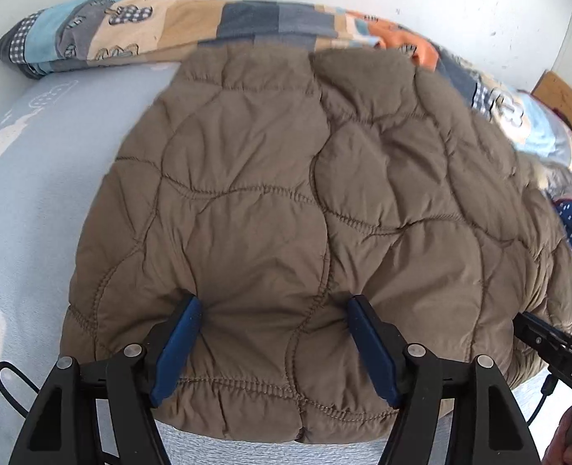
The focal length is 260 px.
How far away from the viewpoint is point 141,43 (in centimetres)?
33.8

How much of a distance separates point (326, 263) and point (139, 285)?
3.33 inches

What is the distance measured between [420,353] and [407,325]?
0.126ft

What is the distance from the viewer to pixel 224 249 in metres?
0.111

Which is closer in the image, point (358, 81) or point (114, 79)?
point (358, 81)

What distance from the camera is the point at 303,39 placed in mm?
374

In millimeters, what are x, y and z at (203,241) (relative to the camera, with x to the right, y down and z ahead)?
(-37, 4, 113)

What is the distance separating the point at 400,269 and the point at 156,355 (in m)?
0.109

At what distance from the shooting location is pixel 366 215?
0.411 feet

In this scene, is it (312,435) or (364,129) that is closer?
(312,435)

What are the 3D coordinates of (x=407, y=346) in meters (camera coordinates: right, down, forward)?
(0.040, 0.037, 0.072)

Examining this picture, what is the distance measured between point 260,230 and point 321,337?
5.5 cm

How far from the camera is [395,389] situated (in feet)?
0.195

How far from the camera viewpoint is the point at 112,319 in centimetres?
9.0

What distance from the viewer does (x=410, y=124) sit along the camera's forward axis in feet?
0.519

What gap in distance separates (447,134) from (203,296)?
0.207 m

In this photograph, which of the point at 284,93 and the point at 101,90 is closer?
the point at 284,93

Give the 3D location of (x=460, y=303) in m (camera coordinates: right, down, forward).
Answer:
(0.093, 0.037, 0.109)

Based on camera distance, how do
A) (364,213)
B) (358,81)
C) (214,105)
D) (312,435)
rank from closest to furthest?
(312,435), (364,213), (214,105), (358,81)

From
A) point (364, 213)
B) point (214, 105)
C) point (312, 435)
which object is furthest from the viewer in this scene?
point (214, 105)

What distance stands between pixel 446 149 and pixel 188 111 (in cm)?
18.4

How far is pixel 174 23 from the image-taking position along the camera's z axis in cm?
33.4

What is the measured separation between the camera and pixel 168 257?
0.107 meters
